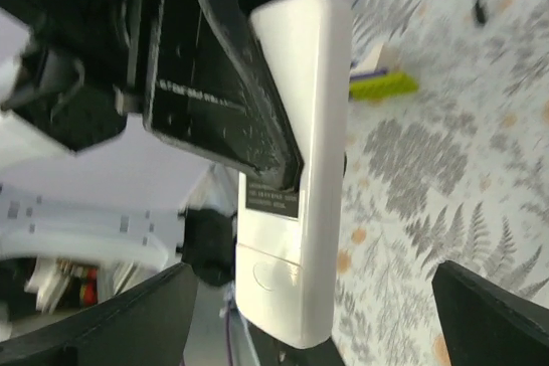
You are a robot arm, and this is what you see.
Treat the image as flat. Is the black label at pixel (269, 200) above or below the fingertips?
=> In the image, the black label at pixel (269, 200) is above the fingertips.
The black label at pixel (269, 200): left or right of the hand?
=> Easy: left.
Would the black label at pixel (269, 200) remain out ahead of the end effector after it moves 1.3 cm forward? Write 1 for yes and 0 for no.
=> 1
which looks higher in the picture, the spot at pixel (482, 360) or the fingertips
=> In the picture, the fingertips appear higher than the spot at pixel (482, 360).
